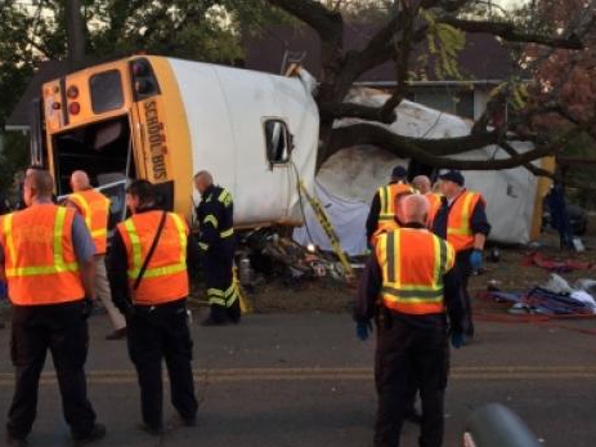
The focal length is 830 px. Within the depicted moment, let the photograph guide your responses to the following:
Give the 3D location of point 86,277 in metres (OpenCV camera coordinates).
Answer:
(-1.33, 0.34, 5.14)

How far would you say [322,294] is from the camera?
35.6 feet

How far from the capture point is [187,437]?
5.36 metres

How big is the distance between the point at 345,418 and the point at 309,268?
569cm

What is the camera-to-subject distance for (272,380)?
6.76 metres

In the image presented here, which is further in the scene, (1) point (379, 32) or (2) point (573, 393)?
(1) point (379, 32)

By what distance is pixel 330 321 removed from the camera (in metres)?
9.34

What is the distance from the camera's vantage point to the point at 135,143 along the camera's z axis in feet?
31.6

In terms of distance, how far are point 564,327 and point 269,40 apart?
80.6 ft

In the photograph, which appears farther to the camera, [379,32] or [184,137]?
[379,32]

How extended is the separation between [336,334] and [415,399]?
263 cm

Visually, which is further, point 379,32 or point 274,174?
point 379,32

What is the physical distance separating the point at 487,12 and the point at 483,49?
60.9ft

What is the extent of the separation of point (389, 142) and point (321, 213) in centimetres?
340

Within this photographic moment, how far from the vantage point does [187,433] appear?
5.43 m

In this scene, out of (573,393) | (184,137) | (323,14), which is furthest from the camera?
(323,14)

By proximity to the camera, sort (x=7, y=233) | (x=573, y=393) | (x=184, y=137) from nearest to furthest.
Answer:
1. (x=7, y=233)
2. (x=573, y=393)
3. (x=184, y=137)

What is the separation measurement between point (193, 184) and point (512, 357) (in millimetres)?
4110

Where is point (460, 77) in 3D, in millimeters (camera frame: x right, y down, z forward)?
(2217, -1995, 11599)

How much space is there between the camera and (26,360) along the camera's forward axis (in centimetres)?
501

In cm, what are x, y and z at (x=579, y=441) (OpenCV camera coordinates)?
(180, 140, 544)

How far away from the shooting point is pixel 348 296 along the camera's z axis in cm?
1076

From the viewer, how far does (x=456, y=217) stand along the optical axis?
7.97 metres
